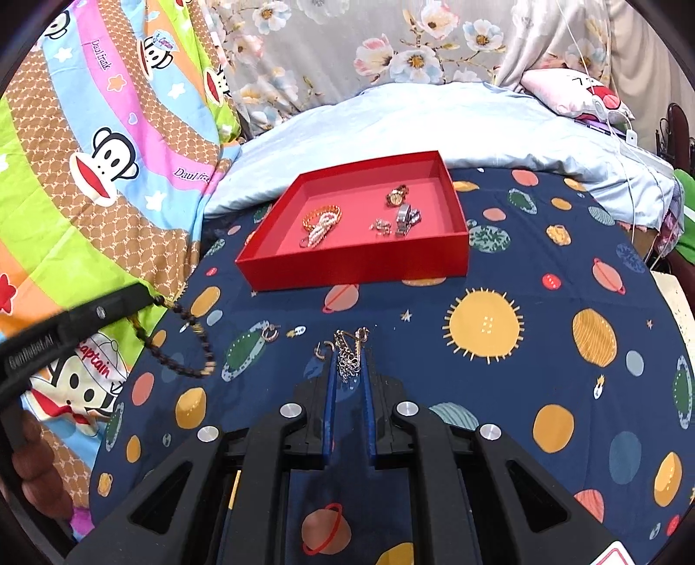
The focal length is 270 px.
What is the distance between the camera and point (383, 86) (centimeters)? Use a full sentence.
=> Measured from the camera, point (383, 86) is 88.7 cm away.
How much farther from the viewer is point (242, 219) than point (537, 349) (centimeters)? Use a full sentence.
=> How much farther point (242, 219) is than point (537, 349) from the camera: 33.0 cm.
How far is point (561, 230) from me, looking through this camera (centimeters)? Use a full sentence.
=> The scene depth at point (561, 230) is 24.7 cm.
